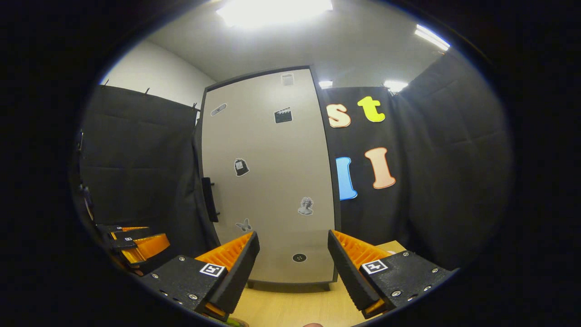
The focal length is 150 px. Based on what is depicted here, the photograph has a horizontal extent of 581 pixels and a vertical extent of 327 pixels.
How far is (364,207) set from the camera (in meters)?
0.78

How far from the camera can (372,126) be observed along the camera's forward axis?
2.780ft

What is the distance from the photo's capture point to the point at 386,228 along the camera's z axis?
0.70m

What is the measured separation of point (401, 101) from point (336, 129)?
58.9cm

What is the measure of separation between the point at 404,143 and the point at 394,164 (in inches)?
7.24

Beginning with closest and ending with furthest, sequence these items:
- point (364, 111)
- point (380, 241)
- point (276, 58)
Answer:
point (380, 241) → point (364, 111) → point (276, 58)

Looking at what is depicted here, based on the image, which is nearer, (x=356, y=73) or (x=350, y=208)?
(x=350, y=208)

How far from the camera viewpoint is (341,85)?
1.78 m

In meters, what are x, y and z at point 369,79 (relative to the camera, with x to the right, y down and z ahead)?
(1.165, -1.473, 1.525)

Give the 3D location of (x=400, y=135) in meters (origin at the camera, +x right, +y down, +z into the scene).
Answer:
(0.748, -0.248, 0.752)

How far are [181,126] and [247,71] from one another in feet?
5.81

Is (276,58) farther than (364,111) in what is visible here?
Yes

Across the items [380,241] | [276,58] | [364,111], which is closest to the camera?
[380,241]

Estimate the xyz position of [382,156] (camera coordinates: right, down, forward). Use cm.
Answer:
(59.2, -7.9, 79.1)

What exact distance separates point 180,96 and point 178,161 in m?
1.61

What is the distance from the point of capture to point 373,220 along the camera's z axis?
2.434 feet

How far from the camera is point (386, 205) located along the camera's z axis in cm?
72.8

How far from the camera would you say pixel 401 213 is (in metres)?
0.68

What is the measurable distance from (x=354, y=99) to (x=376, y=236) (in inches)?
44.15

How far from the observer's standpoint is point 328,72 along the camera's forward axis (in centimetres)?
175.9

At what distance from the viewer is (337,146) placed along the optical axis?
2.966 feet

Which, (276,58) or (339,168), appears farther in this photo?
(276,58)

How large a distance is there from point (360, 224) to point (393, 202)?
0.884ft
